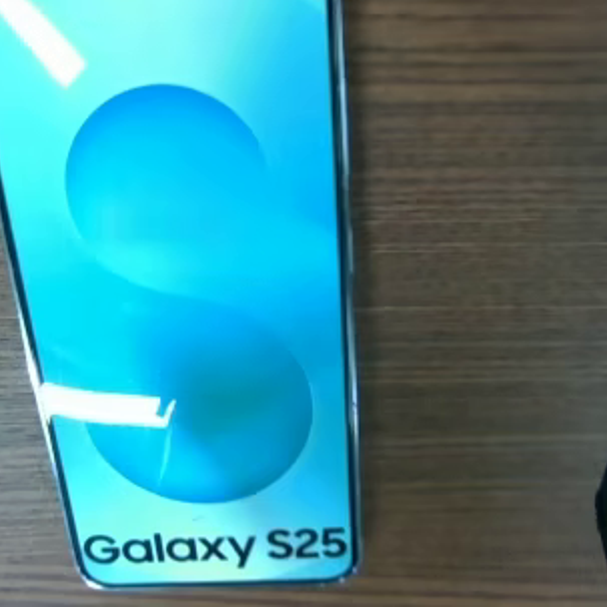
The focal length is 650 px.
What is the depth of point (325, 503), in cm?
15.3
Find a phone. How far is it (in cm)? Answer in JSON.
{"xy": [153, 39], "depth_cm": 12.1}
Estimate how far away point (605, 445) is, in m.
0.157
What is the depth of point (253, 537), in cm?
15.6
